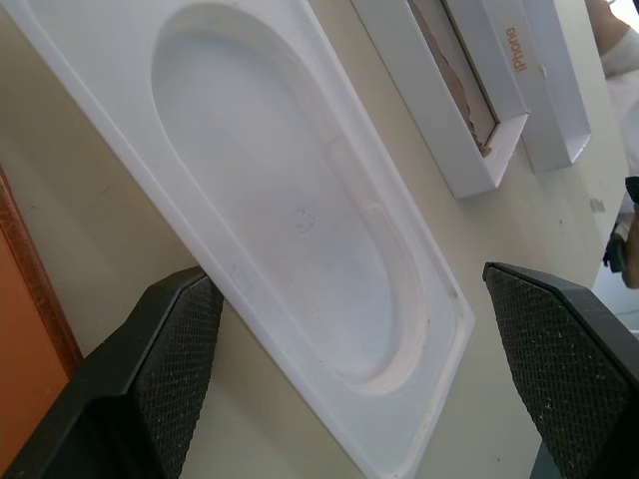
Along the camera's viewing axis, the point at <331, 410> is 0.104 meters out.
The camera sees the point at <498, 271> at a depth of 0.096 meters.
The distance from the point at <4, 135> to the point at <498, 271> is 0.111 meters.
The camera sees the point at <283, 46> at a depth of 0.123 meters.
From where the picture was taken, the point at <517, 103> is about 0.273 meters away.
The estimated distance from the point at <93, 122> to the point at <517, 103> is 0.278 meters.
